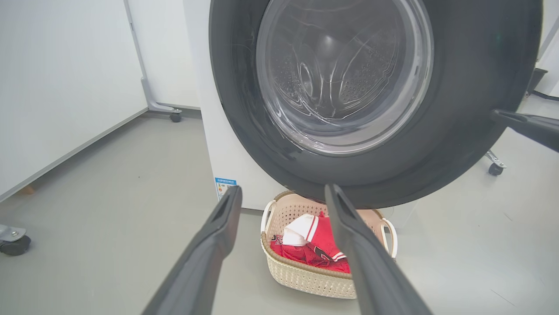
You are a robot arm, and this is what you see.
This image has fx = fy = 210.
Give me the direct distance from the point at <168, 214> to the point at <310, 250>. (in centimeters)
around 40.0cm
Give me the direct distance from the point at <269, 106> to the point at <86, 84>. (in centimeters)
around 84.1cm
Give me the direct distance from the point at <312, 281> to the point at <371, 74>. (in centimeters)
around 45.9cm
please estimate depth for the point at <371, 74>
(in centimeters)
around 45.1cm
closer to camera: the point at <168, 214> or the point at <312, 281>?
the point at <312, 281>
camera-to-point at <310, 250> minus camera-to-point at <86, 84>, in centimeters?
around -31.4cm
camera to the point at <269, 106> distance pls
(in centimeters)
around 48.6cm
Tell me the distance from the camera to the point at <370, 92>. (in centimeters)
around 46.9cm
